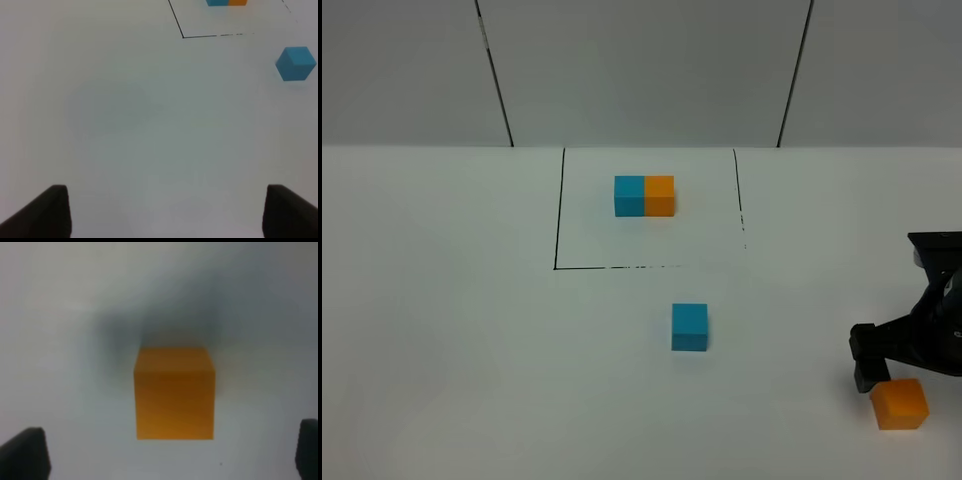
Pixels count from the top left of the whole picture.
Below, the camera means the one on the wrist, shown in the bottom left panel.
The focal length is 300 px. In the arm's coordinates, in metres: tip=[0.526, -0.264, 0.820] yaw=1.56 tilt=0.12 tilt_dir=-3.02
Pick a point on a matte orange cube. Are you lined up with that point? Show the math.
Matte orange cube: pixel (174, 393)
Spot straight below the gripper: (168, 407)
Gap right in the image ≈ 0.004 m
Gap up in the image ≈ 0.008 m
Image right, in the arm's axes = (cos(yaw), sin(yaw)) = (cos(1.56), sin(1.56)) = (0.011, 1.000)
Image up, in the arm's axes = (-sin(yaw), cos(yaw)) = (-1.000, 0.011)
Move = gap right * image right + gap up * image up = 0.004 * (0.011, 1.000) + 0.008 * (-1.000, 0.011) = (-0.008, 0.004) m
Goal = tip + move = (0.526, -0.264) + (-0.008, 0.004) = (0.518, -0.260) m
Distance to move = sqrt((-0.008)^2 + 0.004^2) = 0.009 m
Lined up (within 0.02 m)? 0.009 < 0.02, so yes
